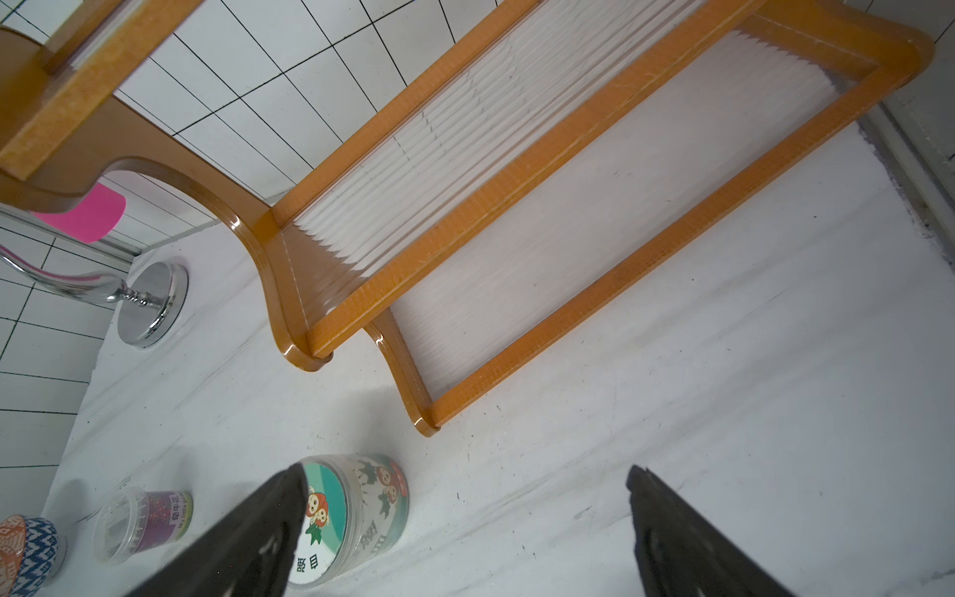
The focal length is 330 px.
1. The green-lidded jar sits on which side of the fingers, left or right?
left
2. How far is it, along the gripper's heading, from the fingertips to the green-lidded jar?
9.5 cm
